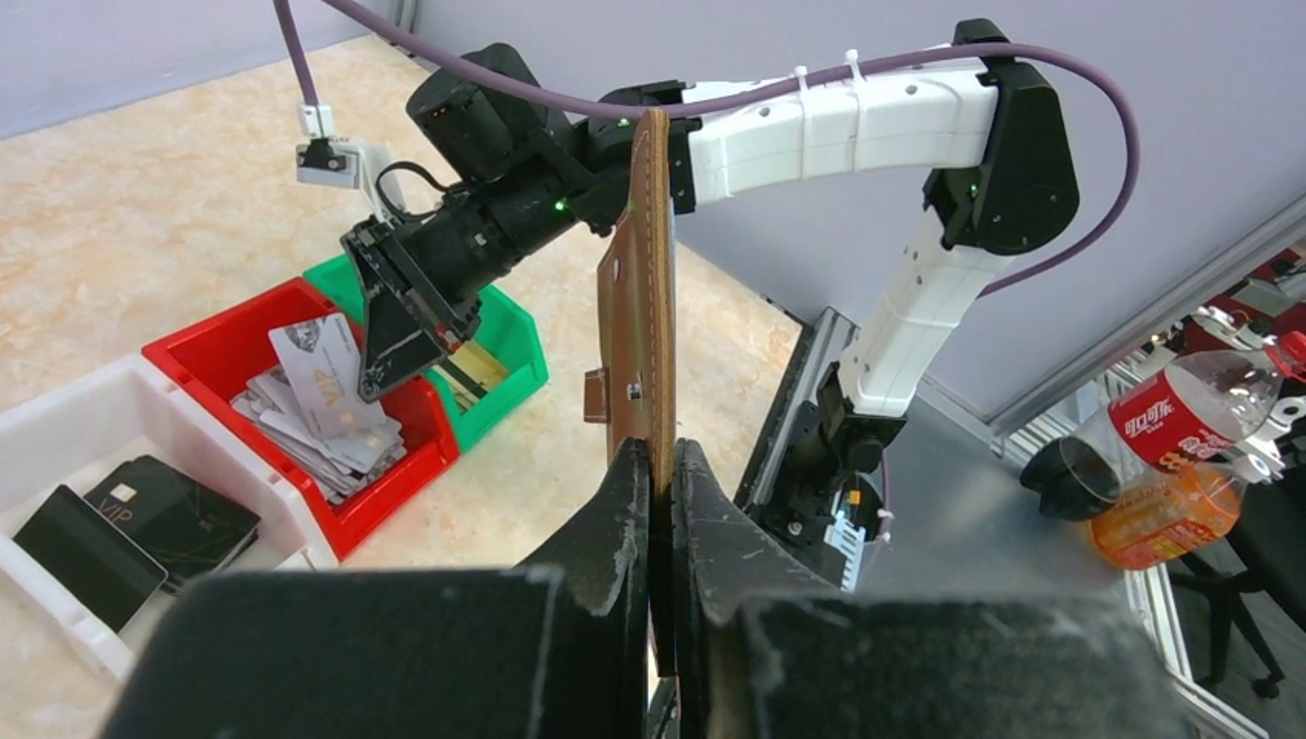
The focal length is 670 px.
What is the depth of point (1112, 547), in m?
0.857
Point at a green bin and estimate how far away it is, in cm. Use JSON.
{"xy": [510, 337], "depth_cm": 60.2}
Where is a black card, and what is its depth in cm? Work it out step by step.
Pixel: (111, 576)
Edges: (38, 509), (142, 603)
Size in the image = sqrt((142 - 38)^2 + (603 - 509)^2) = 140 px
Actual size: about 8.2 cm
Distance = focal length * actual size / size in the image = 670 * 8.2 / 140 = 39.2 cm
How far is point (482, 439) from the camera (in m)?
0.582
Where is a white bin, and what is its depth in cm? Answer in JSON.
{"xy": [116, 416], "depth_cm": 42.3}
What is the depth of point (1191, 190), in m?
0.701
